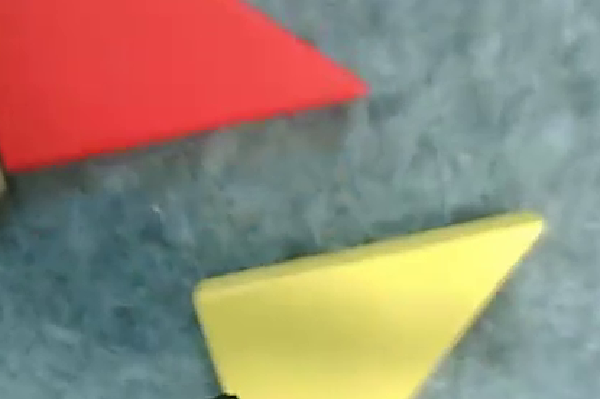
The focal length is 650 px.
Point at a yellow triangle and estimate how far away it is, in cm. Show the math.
Location: (327, 341)
Edge pixels: (259, 269), (417, 391)
Size in the image = sqrt((417 - 259)^2 + (391 - 269)^2) = 200 px
Real size: about 4.0 cm
Distance from the camera = focal length * real size / size in the image = 650 * 4.0 / 200 = 13.0 cm
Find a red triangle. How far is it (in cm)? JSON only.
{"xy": [96, 46], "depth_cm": 11.3}
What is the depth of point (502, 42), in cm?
11.6
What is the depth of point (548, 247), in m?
0.129
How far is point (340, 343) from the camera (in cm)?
12.9
